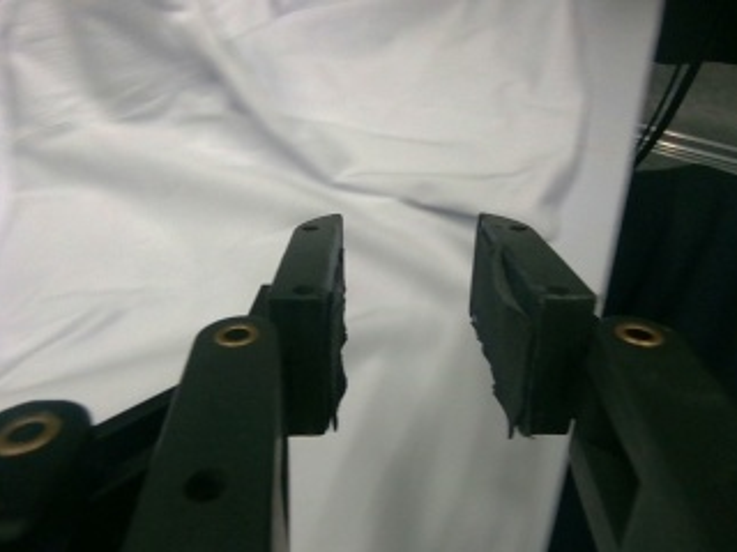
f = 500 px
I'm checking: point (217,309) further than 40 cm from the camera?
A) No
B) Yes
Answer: A
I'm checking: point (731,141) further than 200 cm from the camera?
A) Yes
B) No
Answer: B
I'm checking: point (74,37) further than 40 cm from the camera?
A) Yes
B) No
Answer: B
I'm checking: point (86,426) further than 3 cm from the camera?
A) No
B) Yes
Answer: B
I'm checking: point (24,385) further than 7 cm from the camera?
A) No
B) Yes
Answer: B
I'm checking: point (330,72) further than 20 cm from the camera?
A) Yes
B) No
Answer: A
